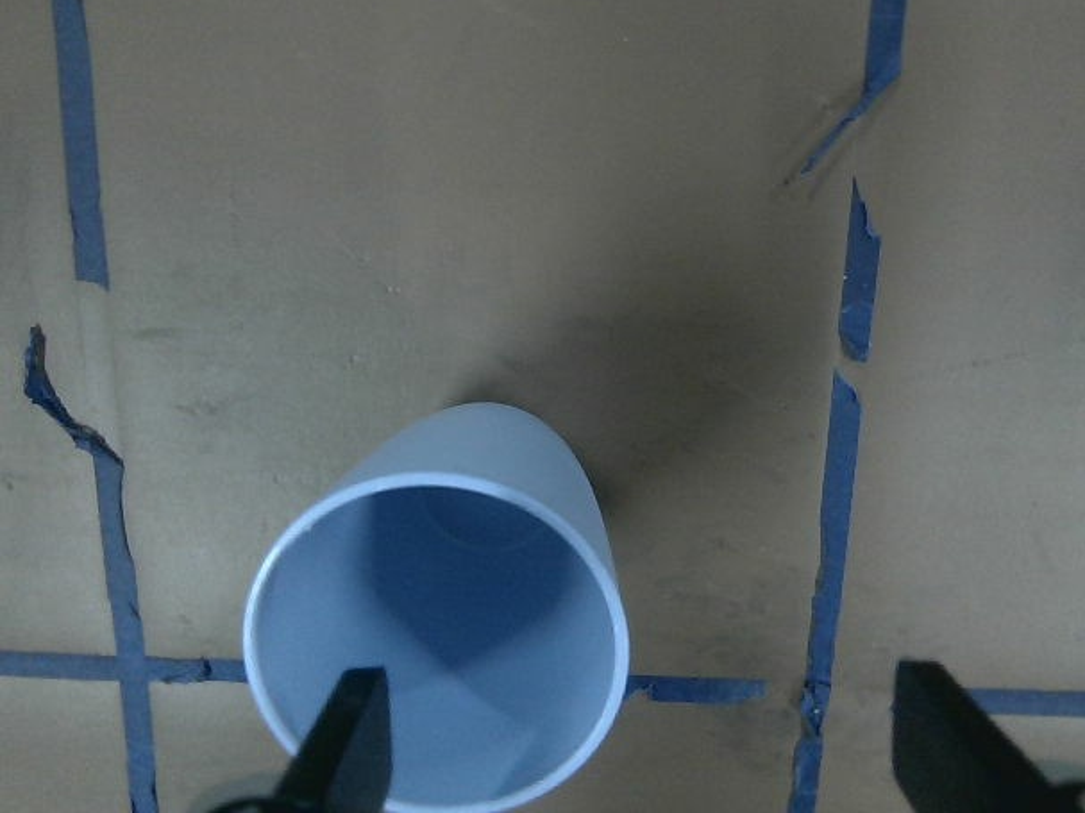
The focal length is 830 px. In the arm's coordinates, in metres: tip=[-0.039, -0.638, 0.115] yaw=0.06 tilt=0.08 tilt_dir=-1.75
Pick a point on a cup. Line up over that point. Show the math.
Cup: at (440, 624)
Where the gripper would land: (636, 664)
Error right in the image: about -0.052 m
Error up in the image: about -0.022 m (as if seen from straight overhead; perspective puts the point's pixel above the landing spot)
Image right, in the arm's axes = (cos(yaw), sin(yaw)) = (cos(0.06), sin(0.06)) = (0.998, 0.060)
Image up, in the arm's axes = (-sin(yaw), cos(yaw)) = (-0.060, 0.998)
Move = error right * image right + error up * image up = -0.052 * (0.998, 0.060) + (-0.022) * (-0.060, 0.998) = (-0.051, -0.025) m
Target = tip + move = (-0.039, -0.638) + (-0.051, -0.025) = (-0.090, -0.663) m
Length of the move = sqrt((-0.051)^2 + (-0.025)^2) = 0.057 m
Lined up before moving (within 0.02 m)? 0.057 >= 0.02, so no
